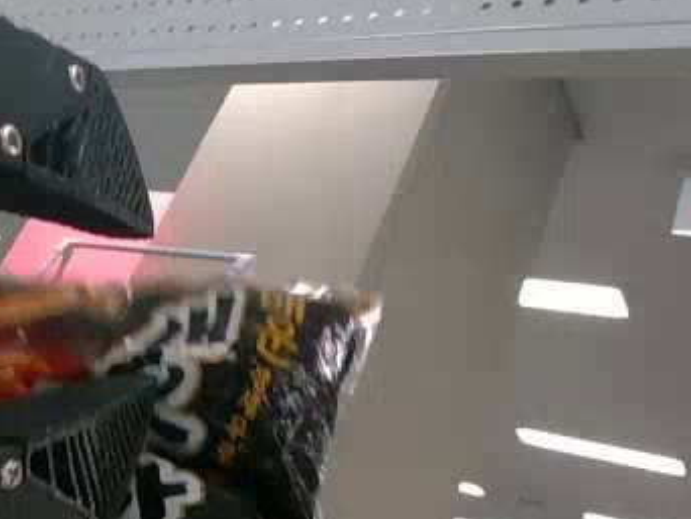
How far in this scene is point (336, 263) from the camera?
5.792 ft

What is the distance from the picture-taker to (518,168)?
2300mm

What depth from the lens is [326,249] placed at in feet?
5.909

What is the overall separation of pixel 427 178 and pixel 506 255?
50.8 centimetres

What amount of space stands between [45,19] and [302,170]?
1398 millimetres

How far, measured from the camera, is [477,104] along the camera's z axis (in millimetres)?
2075

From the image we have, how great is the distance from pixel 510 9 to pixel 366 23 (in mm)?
79

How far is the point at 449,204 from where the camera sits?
1.996 m

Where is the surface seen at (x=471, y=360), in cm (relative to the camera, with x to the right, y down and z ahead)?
(34.7, 27.8, 215.2)

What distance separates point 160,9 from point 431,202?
1.439m

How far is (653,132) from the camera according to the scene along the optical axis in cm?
244.8

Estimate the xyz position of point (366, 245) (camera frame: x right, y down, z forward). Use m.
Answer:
(0.050, -0.029, 1.752)

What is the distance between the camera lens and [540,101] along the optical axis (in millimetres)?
2376

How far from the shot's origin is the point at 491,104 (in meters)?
2.138

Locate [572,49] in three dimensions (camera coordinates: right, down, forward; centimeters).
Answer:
(9.7, -8.9, 33.5)

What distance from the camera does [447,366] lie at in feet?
6.708
